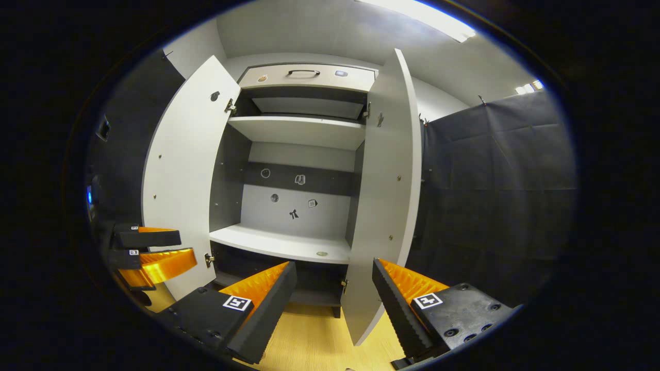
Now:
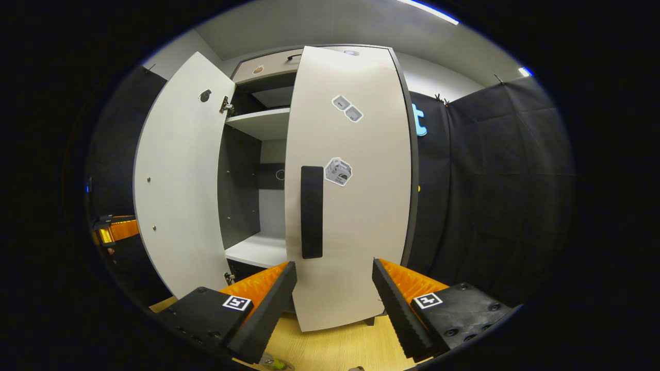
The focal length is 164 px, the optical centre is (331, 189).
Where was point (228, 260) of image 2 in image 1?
[210, 242]
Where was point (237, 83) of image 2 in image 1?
[242, 88]
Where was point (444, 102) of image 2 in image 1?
[424, 121]
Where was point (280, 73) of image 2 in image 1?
[281, 85]
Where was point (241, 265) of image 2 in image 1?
[223, 247]
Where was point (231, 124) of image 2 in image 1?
[231, 124]
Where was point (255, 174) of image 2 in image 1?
[243, 170]
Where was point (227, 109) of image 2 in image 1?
[230, 110]
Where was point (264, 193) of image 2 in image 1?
[248, 188]
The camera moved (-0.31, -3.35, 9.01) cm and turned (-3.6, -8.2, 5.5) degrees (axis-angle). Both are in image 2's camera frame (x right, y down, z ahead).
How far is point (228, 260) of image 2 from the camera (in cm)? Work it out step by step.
Match in image 1: (210, 242)
Lens distortion: too large to triangulate
Estimated depth ≈ 37.8 cm
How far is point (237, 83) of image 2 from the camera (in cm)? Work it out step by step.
Match in image 1: (242, 88)
Lens distortion: too large to triangulate
Estimated depth ≈ 34.9 cm
